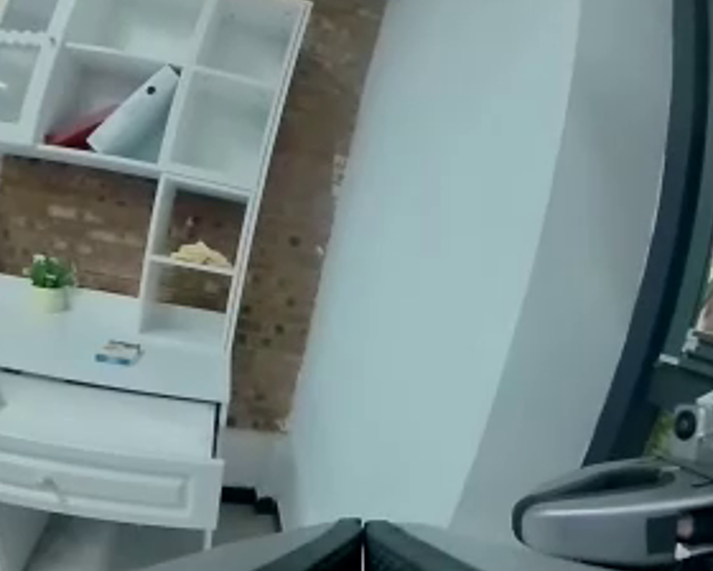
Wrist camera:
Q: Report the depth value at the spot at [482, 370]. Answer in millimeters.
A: About 505 mm
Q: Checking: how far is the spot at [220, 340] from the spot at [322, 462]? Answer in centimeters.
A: About 52.9 cm
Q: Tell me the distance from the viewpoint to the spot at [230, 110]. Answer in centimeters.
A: About 131.8 cm
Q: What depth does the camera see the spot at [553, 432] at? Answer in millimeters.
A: About 504 mm
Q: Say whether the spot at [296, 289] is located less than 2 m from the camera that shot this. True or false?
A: True
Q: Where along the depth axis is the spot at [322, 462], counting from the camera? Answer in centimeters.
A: About 106.2 cm
